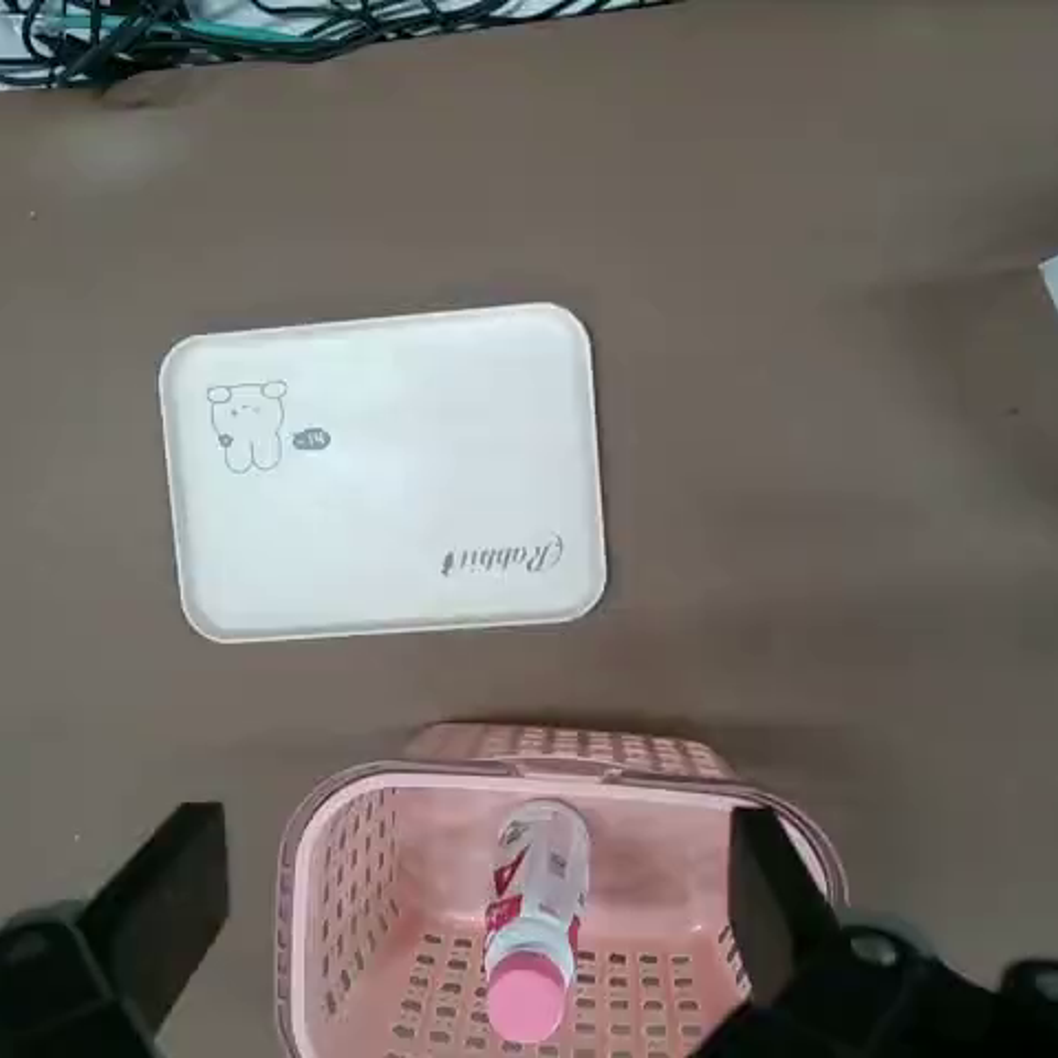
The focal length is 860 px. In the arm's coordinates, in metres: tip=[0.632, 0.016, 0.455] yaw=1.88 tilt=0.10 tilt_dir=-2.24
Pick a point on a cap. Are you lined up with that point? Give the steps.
Cap: at (527, 990)
Where the gripper would land: (564, 585)
Gap right in the picture ≈ -0.012 m
Gap up in the picture ≈ -0.181 m
Picture right, in the arm's axes = (cos(yaw), sin(yaw)) = (cos(1.88), sin(1.88)) = (-0.304, 0.953)
Picture up, in the arm's axes = (-sin(yaw), cos(yaw)) = (-0.953, -0.304)
Move = gap right * picture right + gap up * picture up = -0.012 * (-0.304, 0.953) + (-0.181) * (-0.953, -0.304) = (0.176, 0.044) m
New position = tip + move = (0.632, 0.016) + (0.176, 0.044) = (0.808, 0.060) m
Distance to move = sqrt(0.176^2 + 0.044^2) = 0.181 m
Lined up (within 0.02 m)? 0.181 >= 0.02, so no
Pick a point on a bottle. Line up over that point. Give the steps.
Bottle: at (541, 849)
Where the gripper would land: (564, 585)
Gap right in the picture ≈ -0.012 m
Gap up in the picture ≈ -0.155 m
Picture right, in the arm's axes = (cos(yaw), sin(yaw)) = (cos(1.88), sin(1.88)) = (-0.304, 0.953)
Picture up, in the arm's axes = (-sin(yaw), cos(yaw)) = (-0.953, -0.304)
Move = gap right * picture right + gap up * picture up = -0.012 * (-0.304, 0.953) + (-0.155) * (-0.953, -0.304) = (0.151, 0.036) m
New position = tip + move = (0.632, 0.016) + (0.151, 0.036) = (0.783, 0.052) m
Distance to move = sqrt(0.151^2 + 0.036^2) = 0.155 m
Lined up already (within 0.02 m)? 0.155 >= 0.02, so no
